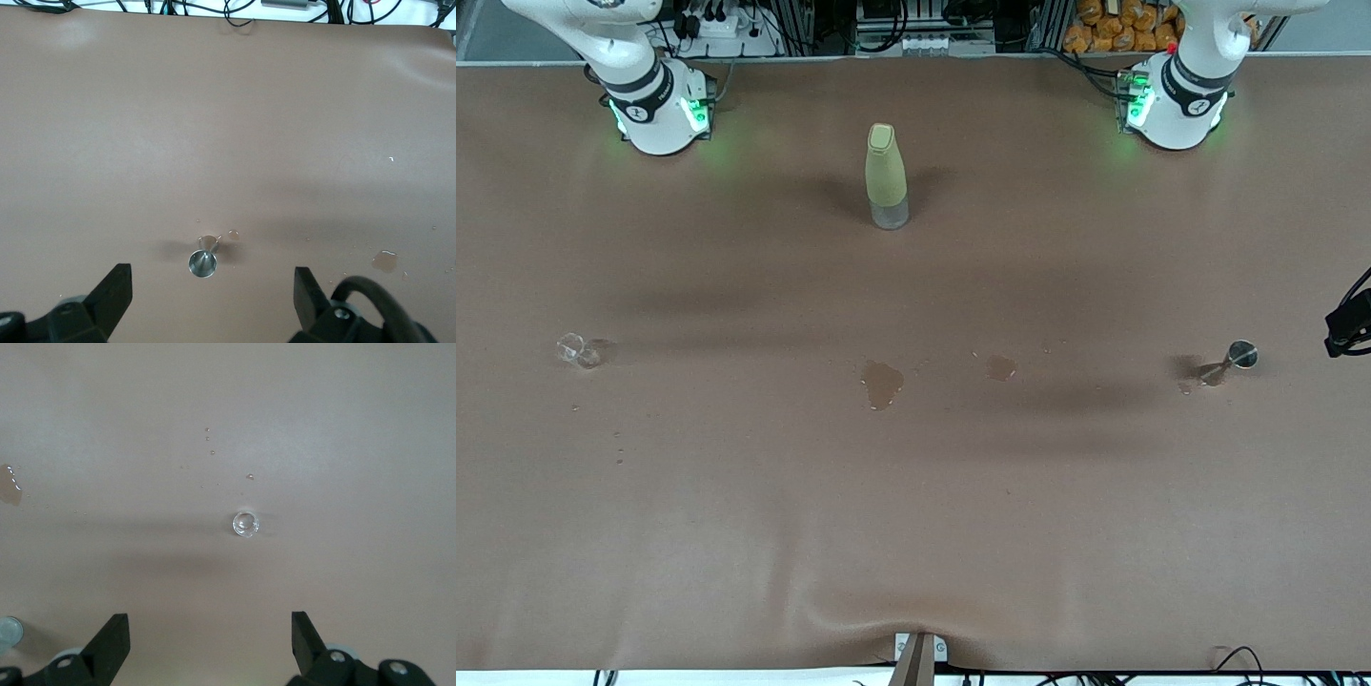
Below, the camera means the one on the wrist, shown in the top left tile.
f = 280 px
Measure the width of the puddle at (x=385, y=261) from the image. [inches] approximately 1.9 inches
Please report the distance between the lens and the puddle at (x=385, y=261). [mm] approximately 581 millimeters
